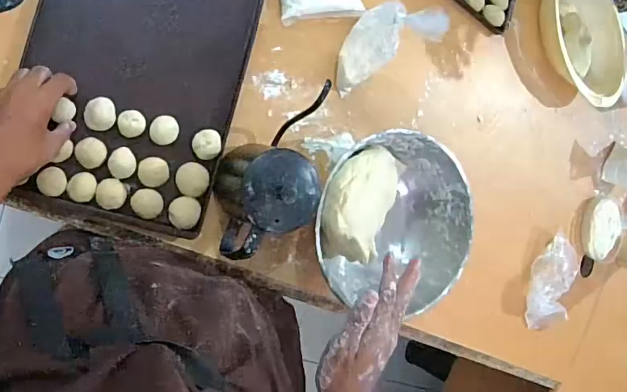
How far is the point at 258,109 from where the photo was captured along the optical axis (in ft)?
1.91

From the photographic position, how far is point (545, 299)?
76.7cm

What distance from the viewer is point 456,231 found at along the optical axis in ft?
2.10

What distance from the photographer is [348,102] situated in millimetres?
625

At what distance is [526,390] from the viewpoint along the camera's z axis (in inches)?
50.82

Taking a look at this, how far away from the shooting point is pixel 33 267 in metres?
0.40

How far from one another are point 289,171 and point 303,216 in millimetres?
47

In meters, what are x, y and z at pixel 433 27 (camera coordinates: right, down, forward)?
(0.183, -0.238, 0.673)

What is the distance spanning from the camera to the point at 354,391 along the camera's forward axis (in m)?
0.46

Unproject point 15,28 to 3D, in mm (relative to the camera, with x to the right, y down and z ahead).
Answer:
(-310, -201, 457)

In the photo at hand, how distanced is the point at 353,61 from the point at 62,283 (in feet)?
1.31

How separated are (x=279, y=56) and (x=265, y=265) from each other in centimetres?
25.5

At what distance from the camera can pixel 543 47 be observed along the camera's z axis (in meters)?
0.77

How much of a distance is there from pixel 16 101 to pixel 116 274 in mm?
185

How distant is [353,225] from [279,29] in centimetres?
24.5

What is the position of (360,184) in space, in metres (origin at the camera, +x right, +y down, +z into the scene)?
(0.051, -0.013, 0.541)

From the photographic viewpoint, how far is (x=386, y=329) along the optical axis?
0.48m
